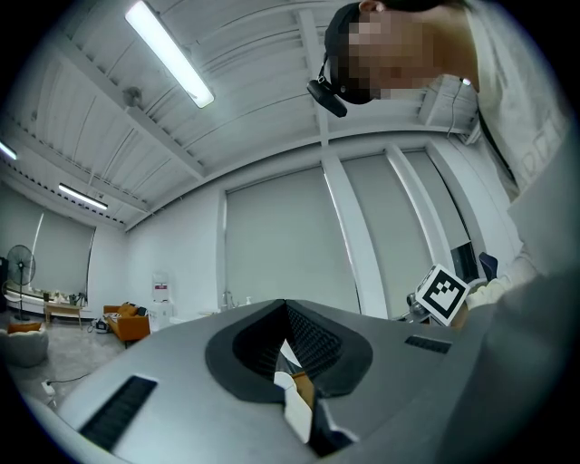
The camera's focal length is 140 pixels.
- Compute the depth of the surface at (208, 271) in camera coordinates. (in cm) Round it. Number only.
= 164
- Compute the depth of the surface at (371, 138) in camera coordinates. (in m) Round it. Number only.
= 1.61
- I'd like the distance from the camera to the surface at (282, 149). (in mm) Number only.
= 1773
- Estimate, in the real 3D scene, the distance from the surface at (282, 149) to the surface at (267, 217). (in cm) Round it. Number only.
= 100
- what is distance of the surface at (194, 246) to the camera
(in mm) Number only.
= 1848
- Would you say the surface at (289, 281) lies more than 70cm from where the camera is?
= Yes.
